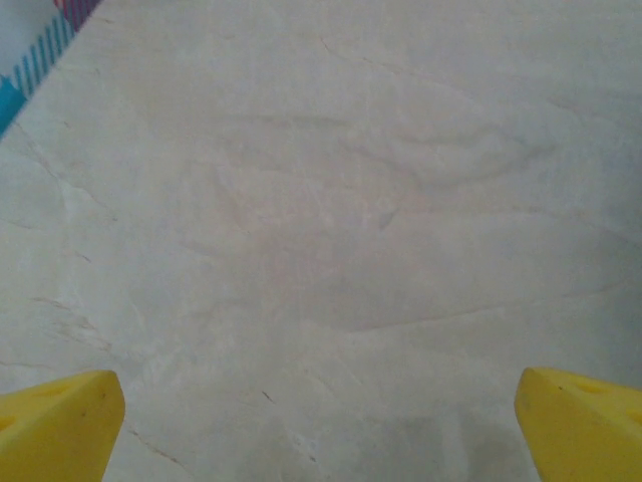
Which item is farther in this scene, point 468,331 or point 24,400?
point 468,331

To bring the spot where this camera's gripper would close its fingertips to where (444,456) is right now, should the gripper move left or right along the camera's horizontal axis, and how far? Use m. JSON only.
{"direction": "right", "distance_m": 0.043}

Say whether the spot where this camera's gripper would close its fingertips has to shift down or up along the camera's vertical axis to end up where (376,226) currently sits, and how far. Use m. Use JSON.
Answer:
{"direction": "up", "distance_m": 0.042}

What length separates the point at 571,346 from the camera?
5.50 inches

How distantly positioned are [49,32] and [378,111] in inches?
12.44

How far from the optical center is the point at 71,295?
0.622ft

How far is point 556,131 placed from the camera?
7.19 inches

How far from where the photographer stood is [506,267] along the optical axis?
0.516 ft

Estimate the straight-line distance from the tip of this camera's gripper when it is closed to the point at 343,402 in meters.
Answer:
0.058

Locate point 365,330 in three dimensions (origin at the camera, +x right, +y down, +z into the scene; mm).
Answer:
(20, 35, 156)

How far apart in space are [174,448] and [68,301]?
0.091 m

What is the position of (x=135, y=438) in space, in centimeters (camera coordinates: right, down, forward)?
(-7.0, 7.7, 15.3)

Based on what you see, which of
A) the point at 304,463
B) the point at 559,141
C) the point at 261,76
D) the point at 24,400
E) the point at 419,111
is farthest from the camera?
the point at 261,76

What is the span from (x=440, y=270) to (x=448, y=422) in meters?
0.057

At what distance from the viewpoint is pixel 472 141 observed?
0.619 feet

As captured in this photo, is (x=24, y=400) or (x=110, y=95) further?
(x=110, y=95)

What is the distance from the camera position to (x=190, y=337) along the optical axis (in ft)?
0.551

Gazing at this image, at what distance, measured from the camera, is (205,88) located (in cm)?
24.3

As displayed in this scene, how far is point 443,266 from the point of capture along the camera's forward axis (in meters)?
0.162

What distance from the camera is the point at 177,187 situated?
8.24 inches

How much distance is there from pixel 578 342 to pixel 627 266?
3.8 centimetres

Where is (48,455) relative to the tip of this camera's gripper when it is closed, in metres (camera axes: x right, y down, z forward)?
(-0.048, 0.003, -0.024)

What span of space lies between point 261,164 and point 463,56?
126 millimetres

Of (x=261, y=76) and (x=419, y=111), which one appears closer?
(x=419, y=111)

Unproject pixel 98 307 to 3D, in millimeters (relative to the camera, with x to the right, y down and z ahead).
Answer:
(-102, 31, 184)

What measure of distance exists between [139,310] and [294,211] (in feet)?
0.277

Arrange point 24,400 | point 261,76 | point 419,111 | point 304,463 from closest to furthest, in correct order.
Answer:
point 24,400, point 304,463, point 419,111, point 261,76
